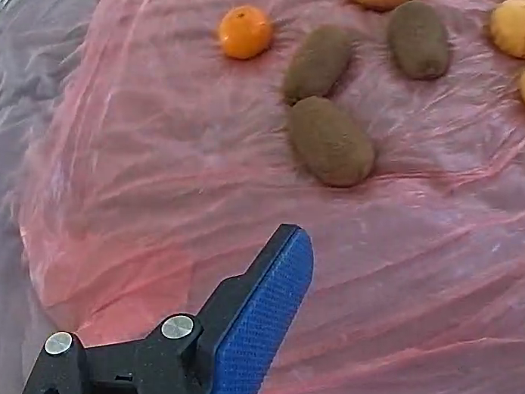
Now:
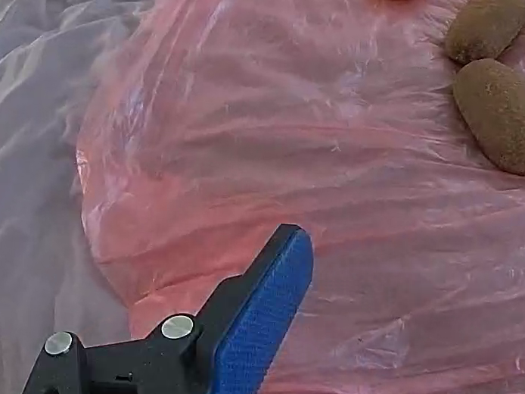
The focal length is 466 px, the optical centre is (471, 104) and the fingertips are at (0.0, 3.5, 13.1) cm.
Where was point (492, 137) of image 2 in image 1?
[314, 161]
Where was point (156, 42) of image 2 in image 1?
[66, 130]
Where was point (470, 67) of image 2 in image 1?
[296, 107]
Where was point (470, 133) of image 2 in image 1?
[303, 161]
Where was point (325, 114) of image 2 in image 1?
[195, 166]
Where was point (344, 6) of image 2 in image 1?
[204, 74]
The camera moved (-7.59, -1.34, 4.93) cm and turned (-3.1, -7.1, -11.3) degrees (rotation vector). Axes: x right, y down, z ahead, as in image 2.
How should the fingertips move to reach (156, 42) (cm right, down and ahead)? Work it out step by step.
Same point in image 1: (66, 130)
Lens distortion: too large to triangulate
Estimated depth ≈ 25.2 cm
Right of the camera ≈ -20.6 cm
Down from the camera ≈ -4.0 cm
Offset = (right, down, depth) − fingertips = (-20.6, -4.0, 25.2) − (0.0, 3.5, 13.1) = (-20.6, -7.5, 12.1) cm
Between the fingers? no
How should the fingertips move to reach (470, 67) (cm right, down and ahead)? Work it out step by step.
Same point in image 1: (296, 107)
Lens distortion: too large to triangulate
Estimated depth ≈ 26.0 cm
Right of the camera = (x − centre x) × depth ÷ focal length = (470 − 471) × 26.0 ÷ 466 = -0.1 cm
Down from the camera = (y − centre y) × depth ÷ focal length = (67 − 104) × 26.0 ÷ 466 = -2.1 cm
Offset = (right, down, depth) − fingertips = (-0.1, -2.1, 26.0) − (0.0, 3.5, 13.1) = (-0.1, -5.6, 12.9) cm
Between the fingers? no
